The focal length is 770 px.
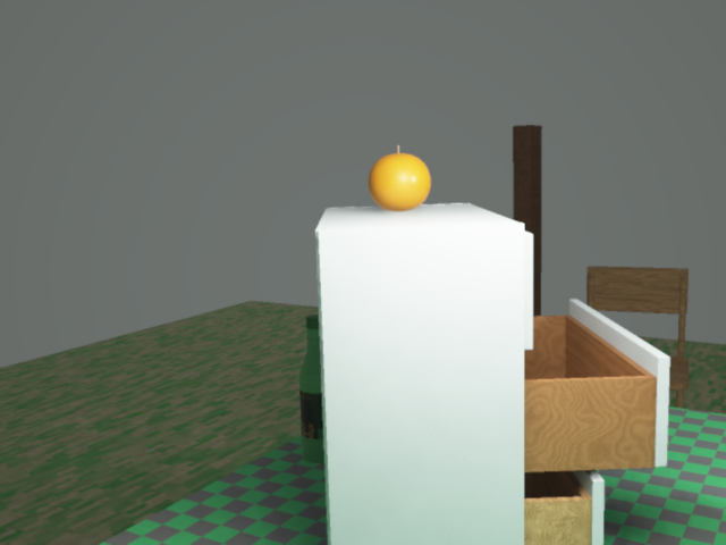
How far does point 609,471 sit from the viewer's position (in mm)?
1149

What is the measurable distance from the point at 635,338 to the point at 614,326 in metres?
0.066

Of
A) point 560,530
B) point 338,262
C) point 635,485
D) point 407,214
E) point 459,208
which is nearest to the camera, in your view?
point 338,262

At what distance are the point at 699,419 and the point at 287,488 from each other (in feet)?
2.451

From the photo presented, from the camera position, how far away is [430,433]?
79.0cm

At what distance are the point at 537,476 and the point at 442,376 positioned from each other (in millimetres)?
345

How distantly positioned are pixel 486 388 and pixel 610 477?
18.05 inches

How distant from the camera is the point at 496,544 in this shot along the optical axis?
0.809 meters

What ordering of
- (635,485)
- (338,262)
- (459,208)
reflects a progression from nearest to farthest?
(338,262)
(459,208)
(635,485)

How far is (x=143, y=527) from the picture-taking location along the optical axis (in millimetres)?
1019

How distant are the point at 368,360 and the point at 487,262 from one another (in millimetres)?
155

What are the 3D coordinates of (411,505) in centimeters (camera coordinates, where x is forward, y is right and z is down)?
(80.2, 5.0, 24.4)

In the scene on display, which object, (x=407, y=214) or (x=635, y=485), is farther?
(x=635, y=485)

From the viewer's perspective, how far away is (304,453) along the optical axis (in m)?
1.227

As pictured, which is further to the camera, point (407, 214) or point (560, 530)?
point (407, 214)

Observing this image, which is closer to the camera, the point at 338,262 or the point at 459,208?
the point at 338,262

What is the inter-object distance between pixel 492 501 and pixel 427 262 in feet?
0.860

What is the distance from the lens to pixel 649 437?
81.1 cm

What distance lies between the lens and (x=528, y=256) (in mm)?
778

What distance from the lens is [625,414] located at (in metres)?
0.807

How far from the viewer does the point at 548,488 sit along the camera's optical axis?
0.978m

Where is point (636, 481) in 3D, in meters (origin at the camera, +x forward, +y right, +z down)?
(1.111, 0.398, 0.304)

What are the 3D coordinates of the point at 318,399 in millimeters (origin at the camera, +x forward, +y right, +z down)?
(1199, -70, 198)
